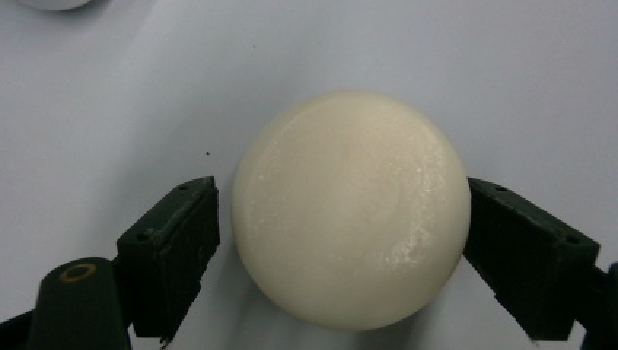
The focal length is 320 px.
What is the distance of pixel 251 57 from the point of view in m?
0.128

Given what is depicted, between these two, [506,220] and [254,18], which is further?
[254,18]

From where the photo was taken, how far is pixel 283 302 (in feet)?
0.261

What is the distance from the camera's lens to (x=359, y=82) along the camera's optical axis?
0.125 metres

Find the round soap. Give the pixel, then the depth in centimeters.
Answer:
(351, 212), 8.0 centimeters

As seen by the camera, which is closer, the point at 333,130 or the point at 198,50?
the point at 333,130

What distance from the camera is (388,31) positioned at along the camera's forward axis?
128 mm

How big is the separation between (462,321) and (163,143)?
130 millimetres

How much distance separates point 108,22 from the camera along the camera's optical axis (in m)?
0.131

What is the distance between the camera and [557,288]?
0.064 meters

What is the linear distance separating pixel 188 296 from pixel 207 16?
0.110 metres

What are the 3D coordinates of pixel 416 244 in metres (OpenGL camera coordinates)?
(0.027, -0.017, -0.079)

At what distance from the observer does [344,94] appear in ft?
0.286

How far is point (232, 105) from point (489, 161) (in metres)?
0.101

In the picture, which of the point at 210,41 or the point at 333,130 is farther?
the point at 210,41

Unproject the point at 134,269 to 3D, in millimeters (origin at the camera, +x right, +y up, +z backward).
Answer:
(-36, -19, -64)

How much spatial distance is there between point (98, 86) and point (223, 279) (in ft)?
0.303

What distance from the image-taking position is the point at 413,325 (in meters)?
0.112
